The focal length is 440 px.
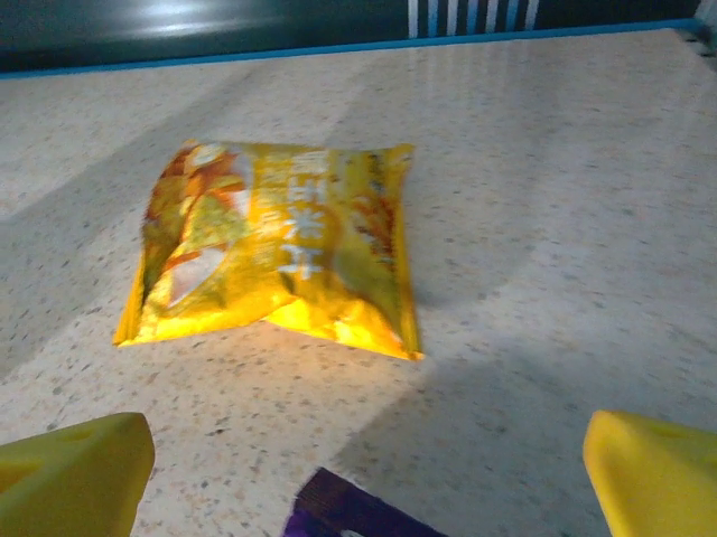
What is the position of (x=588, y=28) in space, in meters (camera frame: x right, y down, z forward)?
(0.211, -0.226, 0.400)

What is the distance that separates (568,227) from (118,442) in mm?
228

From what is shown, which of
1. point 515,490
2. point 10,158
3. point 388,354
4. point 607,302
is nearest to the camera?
point 515,490

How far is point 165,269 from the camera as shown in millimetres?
179

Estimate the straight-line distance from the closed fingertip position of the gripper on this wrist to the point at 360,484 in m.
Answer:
0.079

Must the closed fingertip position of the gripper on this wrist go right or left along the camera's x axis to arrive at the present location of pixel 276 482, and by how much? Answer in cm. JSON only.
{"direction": "left", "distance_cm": 3.3}

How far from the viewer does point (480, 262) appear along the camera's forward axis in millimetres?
225

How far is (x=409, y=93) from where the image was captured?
1.134 ft

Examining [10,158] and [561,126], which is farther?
[10,158]

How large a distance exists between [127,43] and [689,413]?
1.808 ft

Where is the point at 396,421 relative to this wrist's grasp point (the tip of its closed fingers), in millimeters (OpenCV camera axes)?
(13, 24, 81)

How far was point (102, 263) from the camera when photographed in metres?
0.247

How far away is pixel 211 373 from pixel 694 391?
0.657 ft

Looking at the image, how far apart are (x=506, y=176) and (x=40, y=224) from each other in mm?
294

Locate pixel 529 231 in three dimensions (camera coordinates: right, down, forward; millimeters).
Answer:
(91, -23, 236)

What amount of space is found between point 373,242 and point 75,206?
0.215 metres

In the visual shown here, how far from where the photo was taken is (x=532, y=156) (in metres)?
0.279

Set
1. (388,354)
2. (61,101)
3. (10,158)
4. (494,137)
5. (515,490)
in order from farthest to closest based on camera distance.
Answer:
(61,101) → (10,158) → (494,137) → (388,354) → (515,490)

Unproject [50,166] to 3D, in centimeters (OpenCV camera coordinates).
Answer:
(-22.8, -7.9, 32.1)

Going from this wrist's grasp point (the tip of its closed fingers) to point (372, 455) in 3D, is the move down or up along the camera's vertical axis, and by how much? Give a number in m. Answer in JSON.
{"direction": "down", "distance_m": 0.035}

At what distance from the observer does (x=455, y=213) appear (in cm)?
25.0

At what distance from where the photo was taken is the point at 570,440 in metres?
0.163

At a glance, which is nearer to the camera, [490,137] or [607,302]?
[607,302]

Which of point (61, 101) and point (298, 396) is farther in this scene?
point (61, 101)

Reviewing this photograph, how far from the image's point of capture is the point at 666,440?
0.075 meters

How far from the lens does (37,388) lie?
0.648ft

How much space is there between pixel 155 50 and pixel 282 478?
46.6cm
